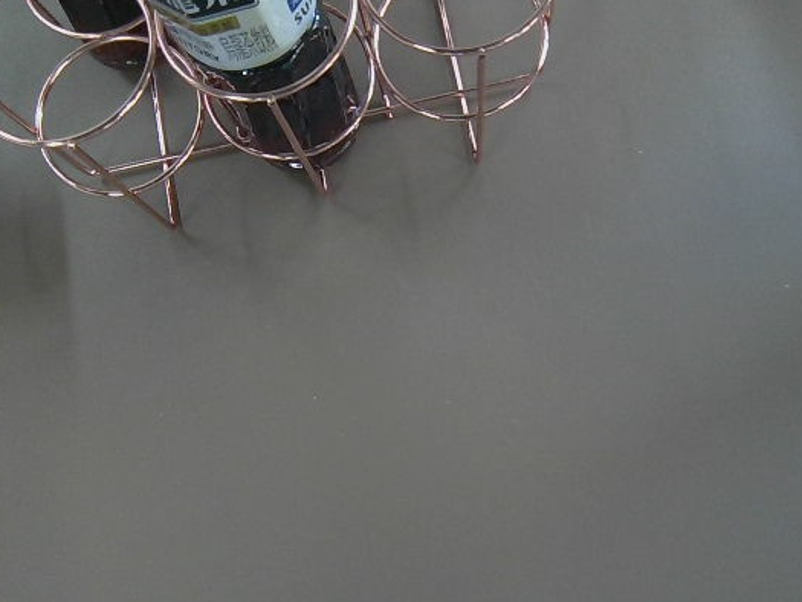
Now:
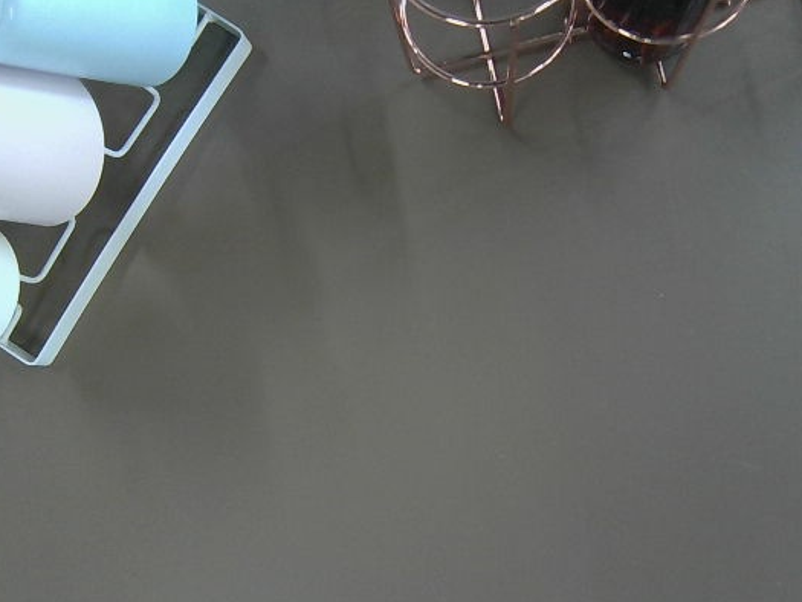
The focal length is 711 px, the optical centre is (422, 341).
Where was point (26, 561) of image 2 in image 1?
out of view
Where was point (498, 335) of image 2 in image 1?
[155, 434]
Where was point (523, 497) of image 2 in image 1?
[168, 600]
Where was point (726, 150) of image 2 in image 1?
[382, 256]
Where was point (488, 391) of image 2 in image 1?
[141, 491]
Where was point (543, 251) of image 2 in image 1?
[204, 351]
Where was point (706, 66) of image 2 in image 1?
[368, 175]
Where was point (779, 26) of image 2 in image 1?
[438, 140]
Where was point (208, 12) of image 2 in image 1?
out of view
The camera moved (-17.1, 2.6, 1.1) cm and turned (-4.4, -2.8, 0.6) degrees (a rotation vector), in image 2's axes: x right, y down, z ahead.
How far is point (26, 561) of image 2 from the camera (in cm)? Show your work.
In image 1: out of view, so can't triangulate
Depth ≈ 41.0 cm
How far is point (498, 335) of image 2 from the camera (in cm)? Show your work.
In image 1: (155, 434)
Lens distortion: small
Without the rotation = (155, 434) rotated by (4.4, 2.8, -0.6) degrees = (196, 380)
Shift in x = 196 - 498 = -302 px
Pixels from centre = 196 - 422 = -226 px
Depth = (focal length * move right - pixels from centre * move ahead) / shift = (711 * (-17.1) - (-226) * 1.1) / (-302) = (-12158.1 - (-248.6)) / (-302) = -11909.5 / (-302) = 39.4 cm
